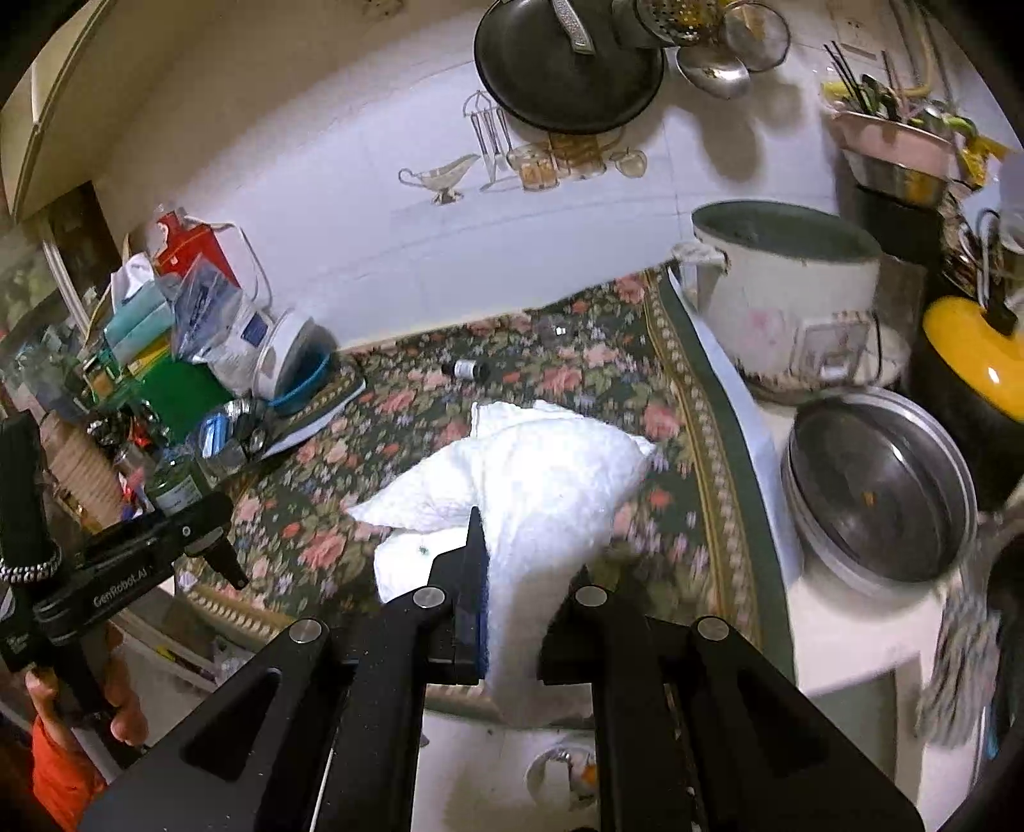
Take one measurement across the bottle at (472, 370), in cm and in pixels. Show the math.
Physical size ~ 7.6 cm
Edge pixels: (441, 366), (490, 373)
Size in pixels = sqrt((490 - 441)**2 + (373 - 366)**2) = 49 px
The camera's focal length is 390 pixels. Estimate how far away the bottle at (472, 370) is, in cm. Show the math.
Depth = focal length * physical size / size in pixels = 390 * 7.6 / 49 = 60.5 cm
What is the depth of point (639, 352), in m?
0.49
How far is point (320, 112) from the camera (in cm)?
41.0
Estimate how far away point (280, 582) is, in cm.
37.7
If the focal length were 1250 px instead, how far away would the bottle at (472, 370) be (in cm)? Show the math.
Depth = focal length * physical size / size in pixels = 1250 * 7.6 / 49 = 193.9 cm
